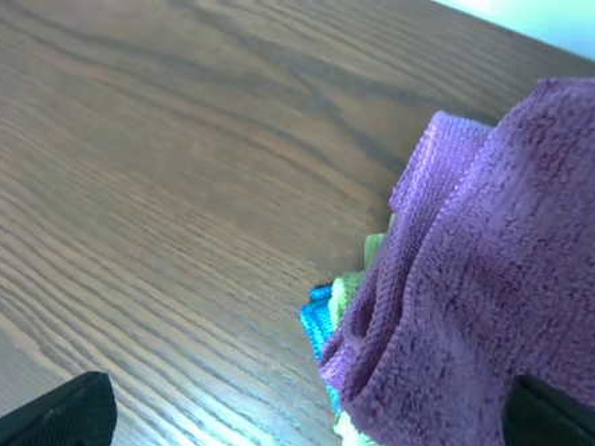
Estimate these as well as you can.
You're looking through the wrist camera. How would you move to aim straight at the purple cloth @ (543, 255)?
Answer: 0.076 m to the right, 0.008 m up
I want to know how far the purple cloth @ (543, 255) is from the camera.
Answer: 0.137 m
